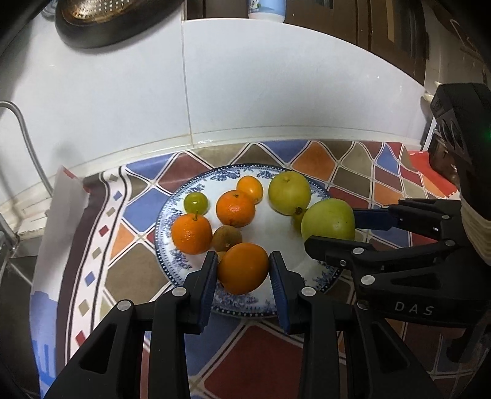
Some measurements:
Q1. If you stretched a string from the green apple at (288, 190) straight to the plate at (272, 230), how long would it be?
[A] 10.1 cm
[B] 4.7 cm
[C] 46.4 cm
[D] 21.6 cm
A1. [B] 4.7 cm

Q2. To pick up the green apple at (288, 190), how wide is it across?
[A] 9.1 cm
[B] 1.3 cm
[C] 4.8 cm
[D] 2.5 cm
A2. [C] 4.8 cm

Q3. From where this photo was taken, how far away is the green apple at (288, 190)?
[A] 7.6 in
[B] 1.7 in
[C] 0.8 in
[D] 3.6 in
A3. [A] 7.6 in

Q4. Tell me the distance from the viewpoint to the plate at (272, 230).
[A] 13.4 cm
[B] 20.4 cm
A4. [B] 20.4 cm

